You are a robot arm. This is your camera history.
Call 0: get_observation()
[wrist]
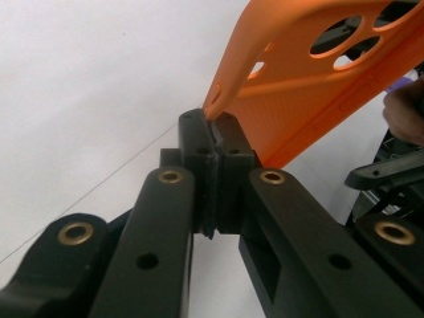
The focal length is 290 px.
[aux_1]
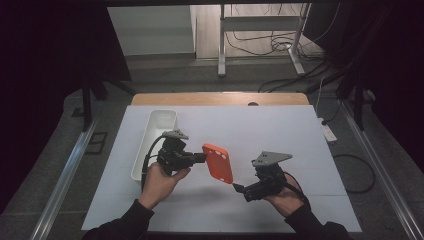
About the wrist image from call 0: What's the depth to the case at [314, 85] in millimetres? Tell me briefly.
The case at [314, 85] is at a depth of 135 millimetres.
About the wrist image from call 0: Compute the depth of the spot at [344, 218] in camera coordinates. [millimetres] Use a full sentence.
From the lens, the spot at [344, 218] is about 331 millimetres away.
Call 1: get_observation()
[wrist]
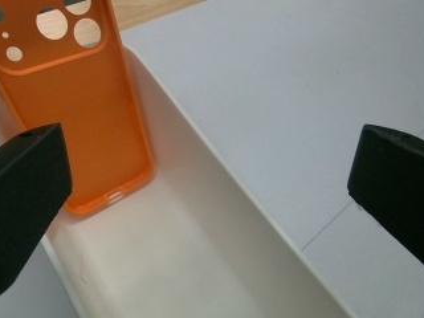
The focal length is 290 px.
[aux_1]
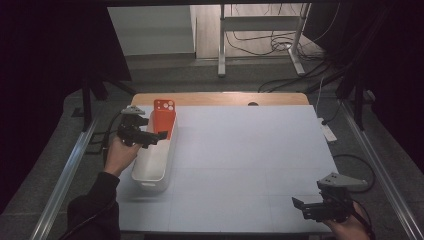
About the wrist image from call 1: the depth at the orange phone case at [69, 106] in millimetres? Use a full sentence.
Seen from the camera, the orange phone case at [69, 106] lies at a depth of 179 millimetres.
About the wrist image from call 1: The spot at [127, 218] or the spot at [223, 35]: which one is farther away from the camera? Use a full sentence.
Of the spot at [127, 218] and the spot at [223, 35], the one farther from the camera is the spot at [223, 35].
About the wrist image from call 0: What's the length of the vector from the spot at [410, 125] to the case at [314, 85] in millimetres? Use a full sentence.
As the crow flies, the spot at [410, 125] to the case at [314, 85] is 109 millimetres.
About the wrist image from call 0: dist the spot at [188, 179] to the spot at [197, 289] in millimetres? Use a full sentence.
As the crow flies, the spot at [188, 179] to the spot at [197, 289] is 172 millimetres.
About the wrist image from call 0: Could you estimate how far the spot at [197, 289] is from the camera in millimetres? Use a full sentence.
The spot at [197, 289] appears at a camera distance of 223 millimetres.
